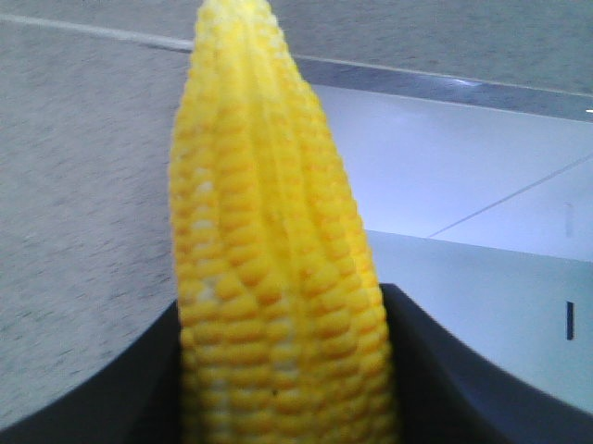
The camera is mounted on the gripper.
- How much greater is the camera distance to pixel (27,123) than to pixel (483,371)? Use inches.
- roughly 11.5 inches
- What depth does the camera see pixel (85,362) at? Use inches.
- roughly 11.2 inches
- Is pixel (310,92) or pixel (464,350) the nearer one?
- pixel (464,350)
- At what distance from the camera does pixel (327,209) appear? Use inches.
- roughly 3.7 inches
- More than 1.5 inches between the camera and pixel (398,418)? Yes or no?
- yes
